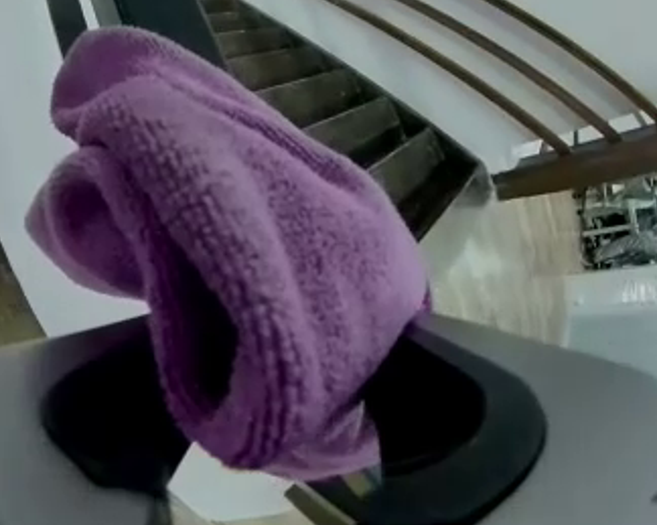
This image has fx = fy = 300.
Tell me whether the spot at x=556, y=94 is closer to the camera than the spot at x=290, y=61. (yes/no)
Yes
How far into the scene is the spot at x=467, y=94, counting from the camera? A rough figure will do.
1130 mm
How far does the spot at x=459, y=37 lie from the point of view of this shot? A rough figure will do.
999 mm
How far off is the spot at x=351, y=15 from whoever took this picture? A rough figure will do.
1178 mm
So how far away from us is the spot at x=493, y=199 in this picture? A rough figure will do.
1296 mm
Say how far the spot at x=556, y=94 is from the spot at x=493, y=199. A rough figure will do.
520 mm
